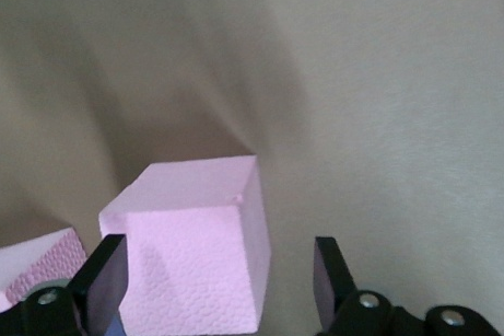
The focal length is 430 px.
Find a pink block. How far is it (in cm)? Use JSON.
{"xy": [191, 217], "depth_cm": 16.4}
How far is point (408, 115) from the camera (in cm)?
21.2
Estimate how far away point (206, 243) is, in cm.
16.5
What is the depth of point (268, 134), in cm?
22.2
